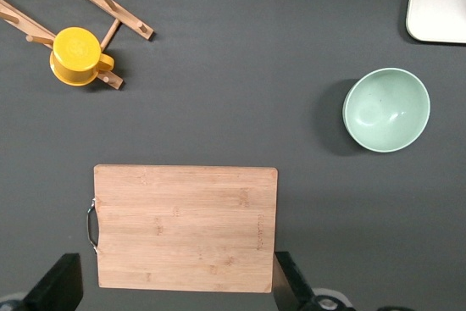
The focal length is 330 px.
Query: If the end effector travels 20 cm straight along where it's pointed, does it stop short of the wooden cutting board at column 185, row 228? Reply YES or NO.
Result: YES.
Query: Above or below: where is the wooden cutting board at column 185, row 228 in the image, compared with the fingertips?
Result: Above.
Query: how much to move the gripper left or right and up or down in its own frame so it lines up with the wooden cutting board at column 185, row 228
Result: Left: 1.5 cm, down: 12.1 cm.
